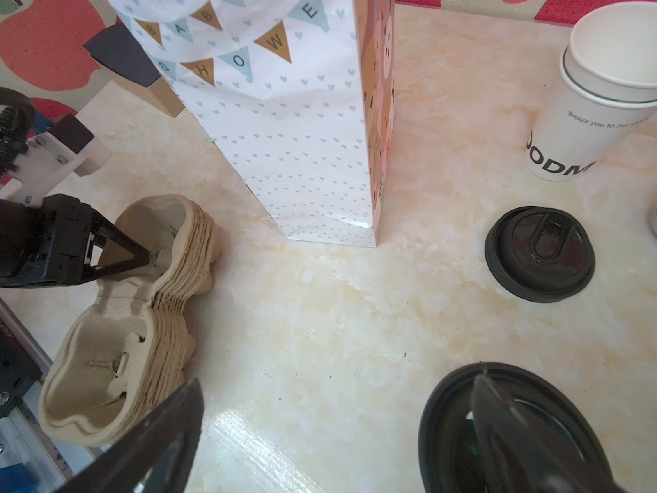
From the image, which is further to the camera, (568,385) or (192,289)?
(192,289)

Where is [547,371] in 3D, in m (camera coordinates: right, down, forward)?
(0.192, 0.102, 0.241)

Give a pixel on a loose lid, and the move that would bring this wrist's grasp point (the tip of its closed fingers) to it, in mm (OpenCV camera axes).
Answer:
[540, 254], offset (195, -40, 154)

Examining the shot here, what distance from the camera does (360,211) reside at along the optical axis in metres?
0.25

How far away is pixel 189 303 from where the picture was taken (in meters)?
0.34

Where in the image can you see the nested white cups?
[621, 85]

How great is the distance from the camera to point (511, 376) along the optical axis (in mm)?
153

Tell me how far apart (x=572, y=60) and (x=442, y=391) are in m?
0.26

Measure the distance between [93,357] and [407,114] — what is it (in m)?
0.44

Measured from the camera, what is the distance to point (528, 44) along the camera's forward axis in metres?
0.37

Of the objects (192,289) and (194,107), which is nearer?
(194,107)

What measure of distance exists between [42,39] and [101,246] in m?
0.51

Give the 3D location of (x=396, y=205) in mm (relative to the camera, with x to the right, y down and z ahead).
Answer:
(83, -47, 329)

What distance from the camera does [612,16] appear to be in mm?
210

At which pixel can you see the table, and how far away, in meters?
(322,319), 0.300 meters

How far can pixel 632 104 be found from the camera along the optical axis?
0.19m

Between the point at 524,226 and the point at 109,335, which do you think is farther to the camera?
the point at 109,335

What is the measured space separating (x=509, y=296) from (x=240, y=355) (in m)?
0.28

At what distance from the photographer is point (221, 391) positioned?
297 millimetres

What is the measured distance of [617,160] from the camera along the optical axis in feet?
0.95

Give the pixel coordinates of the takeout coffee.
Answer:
(445, 426)

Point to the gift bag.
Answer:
[292,127]
